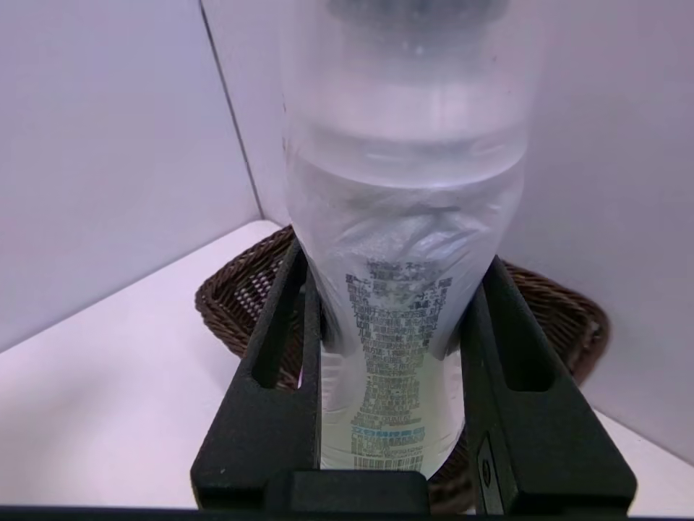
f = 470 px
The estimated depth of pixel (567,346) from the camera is 33.6 cm.
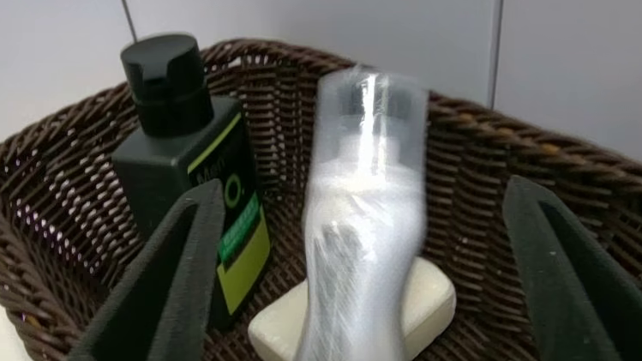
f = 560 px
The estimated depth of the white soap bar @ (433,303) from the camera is 25.6 cm.
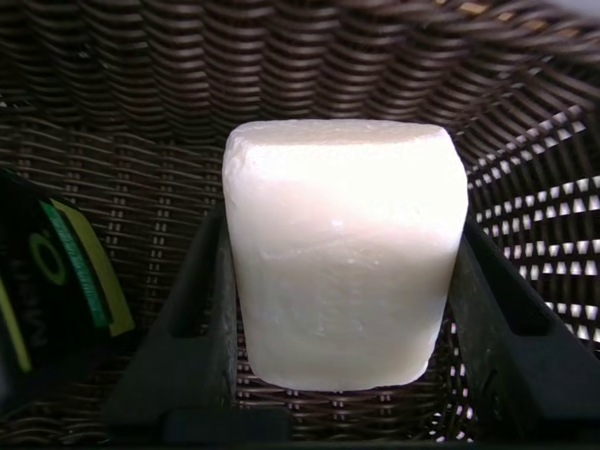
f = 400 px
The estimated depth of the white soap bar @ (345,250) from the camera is 10.8 cm.
